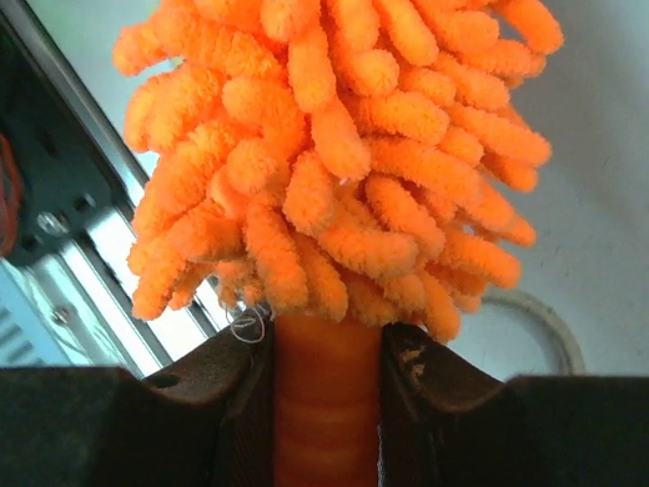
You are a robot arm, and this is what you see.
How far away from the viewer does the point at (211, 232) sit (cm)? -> It's 8.9cm away.
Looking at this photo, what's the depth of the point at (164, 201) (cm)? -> About 9.0cm.
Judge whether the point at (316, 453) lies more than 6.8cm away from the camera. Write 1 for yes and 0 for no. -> 1
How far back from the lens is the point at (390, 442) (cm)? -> Roughly 8.8cm.
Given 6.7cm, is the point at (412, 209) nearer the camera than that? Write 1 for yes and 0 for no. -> 0
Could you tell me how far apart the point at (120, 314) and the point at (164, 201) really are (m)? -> Estimated: 0.193m.
